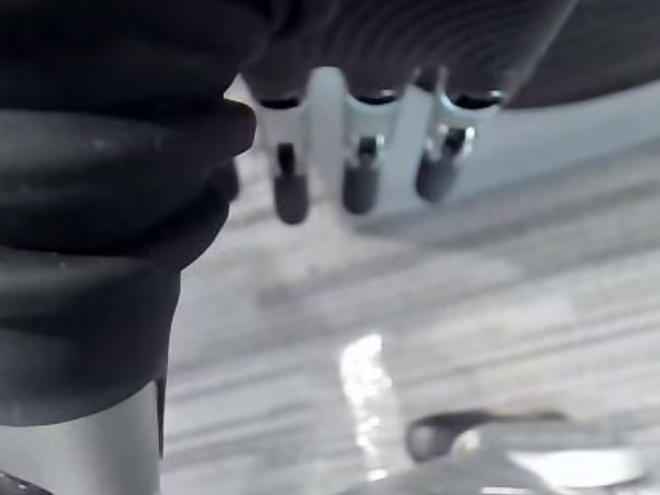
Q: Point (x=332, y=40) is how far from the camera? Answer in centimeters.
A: 8.7 cm
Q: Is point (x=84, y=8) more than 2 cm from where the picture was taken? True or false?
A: True
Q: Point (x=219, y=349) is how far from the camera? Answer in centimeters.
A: 64.7 cm
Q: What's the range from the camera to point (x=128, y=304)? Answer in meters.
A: 0.069 m
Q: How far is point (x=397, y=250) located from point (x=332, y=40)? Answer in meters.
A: 0.543 m
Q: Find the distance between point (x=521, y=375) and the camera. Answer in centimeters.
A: 55.0 cm
